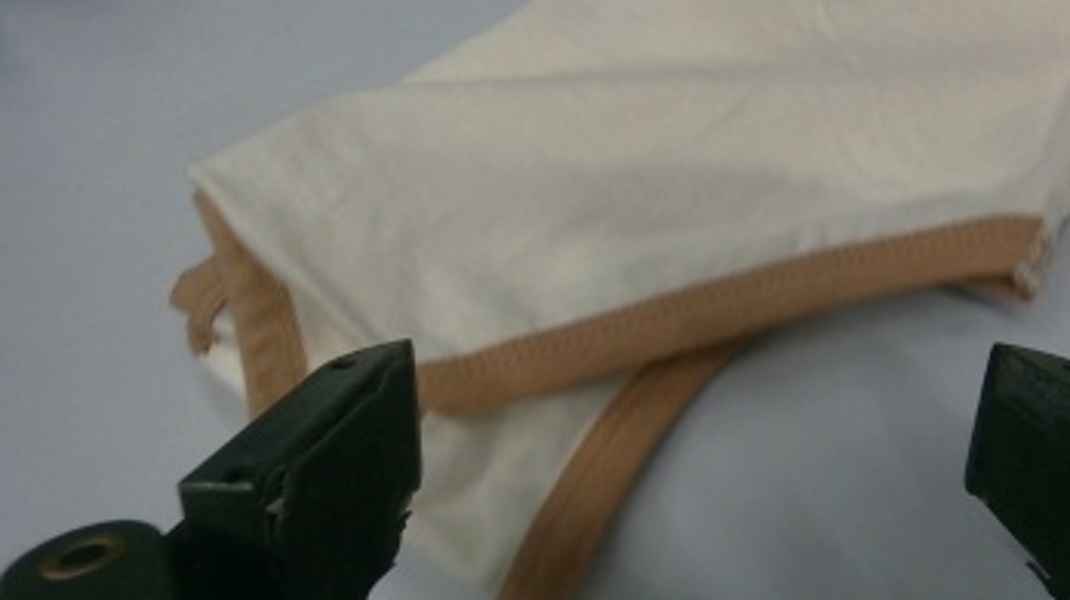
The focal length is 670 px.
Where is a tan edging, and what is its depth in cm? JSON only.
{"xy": [570, 524], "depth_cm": 12.5}
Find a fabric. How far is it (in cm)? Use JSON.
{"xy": [721, 152], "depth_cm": 16.0}
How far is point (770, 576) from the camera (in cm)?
12.0
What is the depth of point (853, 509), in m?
0.12
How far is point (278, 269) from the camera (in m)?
0.13
